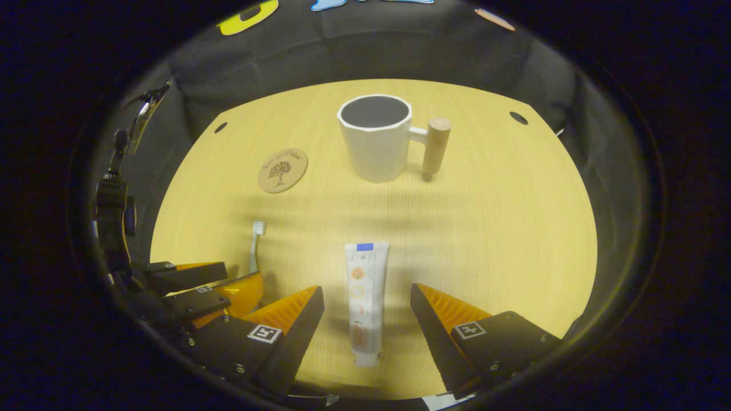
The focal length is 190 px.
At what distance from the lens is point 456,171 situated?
22.7cm

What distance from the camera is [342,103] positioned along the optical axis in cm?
31.5

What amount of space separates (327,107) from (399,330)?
438 millimetres

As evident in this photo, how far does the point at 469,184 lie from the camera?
8.54 inches

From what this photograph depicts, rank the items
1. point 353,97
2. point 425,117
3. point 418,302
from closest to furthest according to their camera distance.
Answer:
1. point 418,302
2. point 425,117
3. point 353,97

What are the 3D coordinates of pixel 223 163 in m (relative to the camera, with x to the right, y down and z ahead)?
(-0.284, -0.140, 0.292)

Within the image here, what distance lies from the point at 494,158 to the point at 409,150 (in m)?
0.142

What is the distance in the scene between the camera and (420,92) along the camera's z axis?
1.033 ft

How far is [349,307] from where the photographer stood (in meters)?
0.174

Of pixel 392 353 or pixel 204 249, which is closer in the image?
pixel 392 353

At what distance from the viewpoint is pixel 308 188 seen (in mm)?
243

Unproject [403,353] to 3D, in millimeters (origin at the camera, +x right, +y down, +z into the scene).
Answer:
(46, 163, 156)

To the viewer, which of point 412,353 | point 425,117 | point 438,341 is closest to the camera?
point 438,341

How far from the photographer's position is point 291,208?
9.25 inches

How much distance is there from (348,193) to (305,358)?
24.6 cm

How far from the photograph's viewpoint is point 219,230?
23.6 centimetres

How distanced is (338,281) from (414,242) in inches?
3.81

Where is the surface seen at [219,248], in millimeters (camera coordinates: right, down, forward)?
(-218, 43, 225)

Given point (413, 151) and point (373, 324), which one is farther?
point (413, 151)

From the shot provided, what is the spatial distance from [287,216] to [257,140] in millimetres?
223

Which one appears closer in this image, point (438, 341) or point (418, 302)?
point (438, 341)

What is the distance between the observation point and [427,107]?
0.288 m

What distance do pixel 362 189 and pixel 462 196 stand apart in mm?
129
